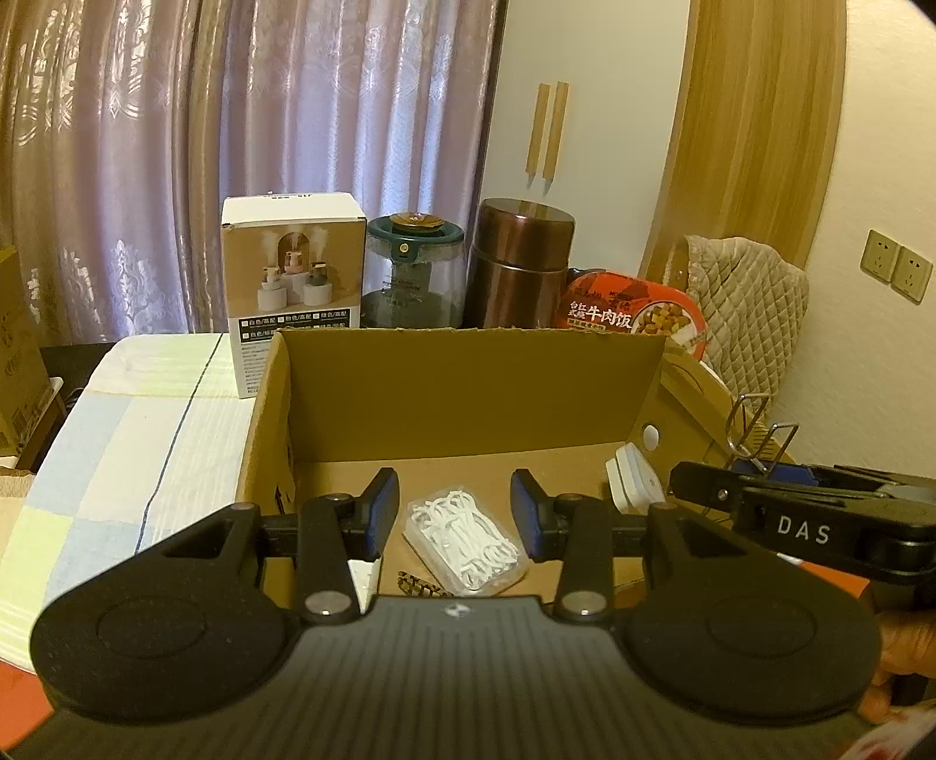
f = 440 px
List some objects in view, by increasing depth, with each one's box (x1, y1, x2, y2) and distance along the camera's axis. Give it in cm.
1. white plastic object: [404, 487, 529, 596], 27.9 cm
2. white plastic object: [606, 443, 665, 515], 30.8 cm
3. brown cardboard box: [222, 193, 366, 398], 33.1 cm
4. open cardboard box: [238, 329, 731, 595], 34.8 cm
5. white plastic object: [257, 267, 287, 312], 36.6 cm
6. white plastic object: [642, 424, 660, 452], 39.2 cm
7. clear plastic container: [361, 213, 467, 329], 41.3 cm
8. brown metal canister: [463, 199, 574, 329], 44.8 cm
9. red instant food package: [555, 272, 706, 360], 51.4 cm
10. white cabinet: [481, 0, 690, 275], 57.5 cm
11. beige quilted chair: [664, 236, 809, 399], 63.4 cm

